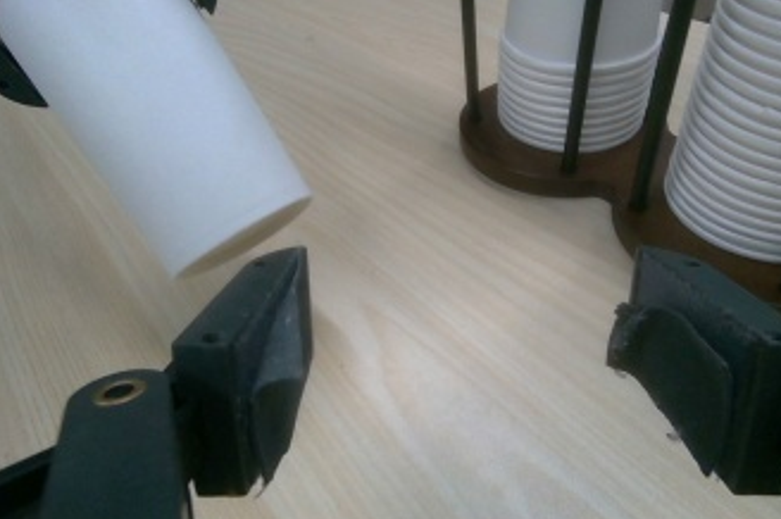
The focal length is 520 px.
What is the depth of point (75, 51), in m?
0.139
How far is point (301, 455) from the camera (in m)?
0.163
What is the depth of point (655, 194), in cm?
22.2
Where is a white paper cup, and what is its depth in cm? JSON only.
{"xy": [98, 24], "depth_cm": 13.8}
